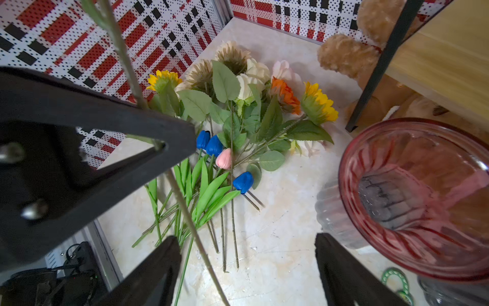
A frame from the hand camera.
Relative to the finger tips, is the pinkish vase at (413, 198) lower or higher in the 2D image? higher
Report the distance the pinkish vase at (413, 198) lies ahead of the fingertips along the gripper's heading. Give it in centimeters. 5.2
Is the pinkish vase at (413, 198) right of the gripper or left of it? right
